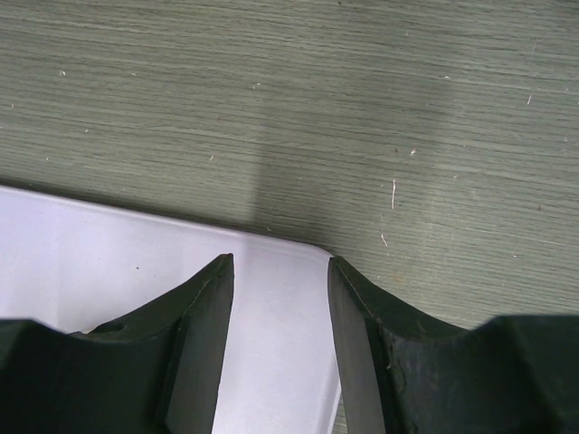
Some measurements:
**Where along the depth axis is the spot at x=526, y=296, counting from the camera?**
roughly 0.198 m

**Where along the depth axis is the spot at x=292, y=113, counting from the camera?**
roughly 0.197 m

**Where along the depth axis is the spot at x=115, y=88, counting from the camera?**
roughly 0.207 m

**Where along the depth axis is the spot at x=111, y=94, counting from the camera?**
roughly 0.208 m

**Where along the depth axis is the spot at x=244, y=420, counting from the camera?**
roughly 0.232 m

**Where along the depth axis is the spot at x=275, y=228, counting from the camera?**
roughly 0.209 m

